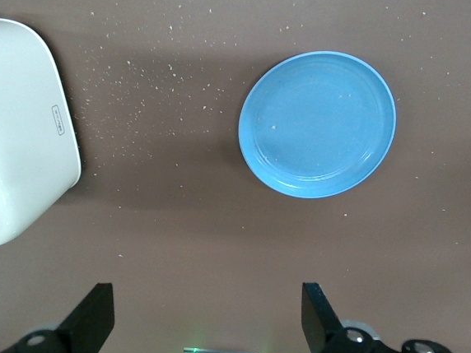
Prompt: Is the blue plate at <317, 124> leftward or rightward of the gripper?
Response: right

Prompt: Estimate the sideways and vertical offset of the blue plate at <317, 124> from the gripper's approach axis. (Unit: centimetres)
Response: right: 12.7; up: 9.8

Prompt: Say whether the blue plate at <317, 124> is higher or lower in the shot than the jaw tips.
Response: higher

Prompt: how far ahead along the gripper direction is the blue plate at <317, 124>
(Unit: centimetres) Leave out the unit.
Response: 26.8

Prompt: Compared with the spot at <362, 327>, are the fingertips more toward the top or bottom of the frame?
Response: top

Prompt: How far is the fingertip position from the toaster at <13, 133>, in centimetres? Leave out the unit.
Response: 27.9

